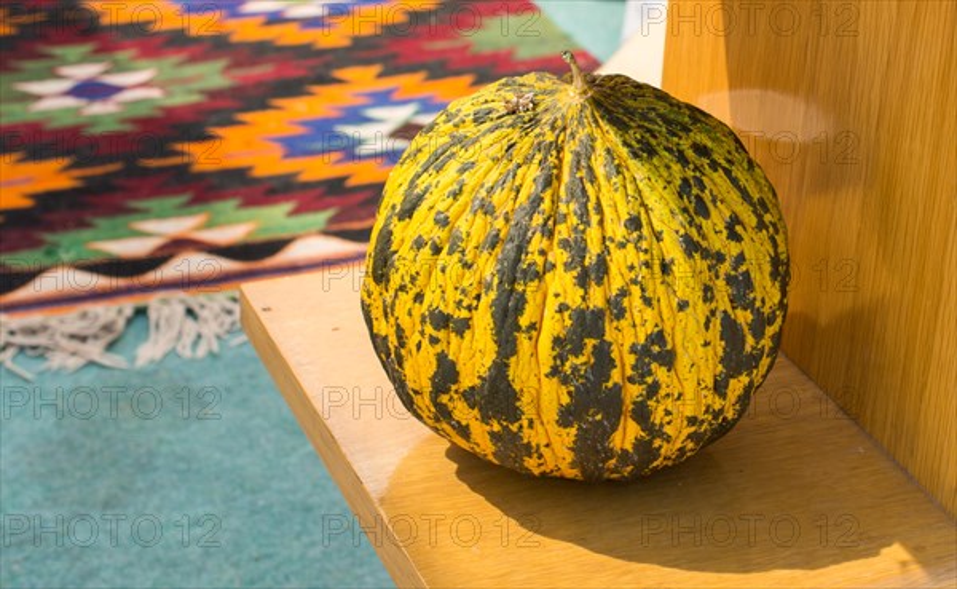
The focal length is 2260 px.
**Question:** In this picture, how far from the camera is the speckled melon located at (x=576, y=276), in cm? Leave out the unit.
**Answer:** 112.2

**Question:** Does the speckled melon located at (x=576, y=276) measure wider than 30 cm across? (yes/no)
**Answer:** no

